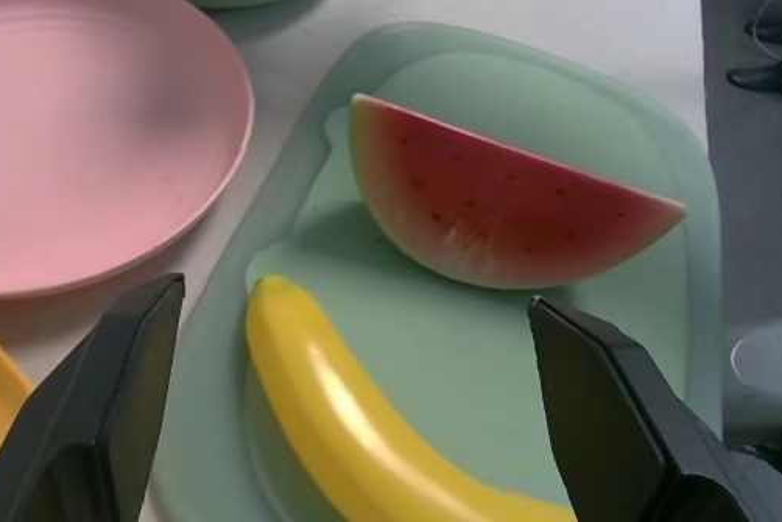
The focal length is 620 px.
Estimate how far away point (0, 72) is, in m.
0.30
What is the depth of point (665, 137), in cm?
34.7
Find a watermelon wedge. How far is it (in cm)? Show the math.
Position in the image: (488, 214)
Edges: (355, 168), (624, 260)
Size in pixels = √((624 − 355)² + (260 − 168)²) = 284 px
Actual size ≈ 11.3 cm
Depth = focal length × actual size ÷ size in pixels = 620 × 11.3 ÷ 284 = 24.7 cm
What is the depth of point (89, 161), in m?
0.28
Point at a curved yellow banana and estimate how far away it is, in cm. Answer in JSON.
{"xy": [394, 486], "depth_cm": 19.4}
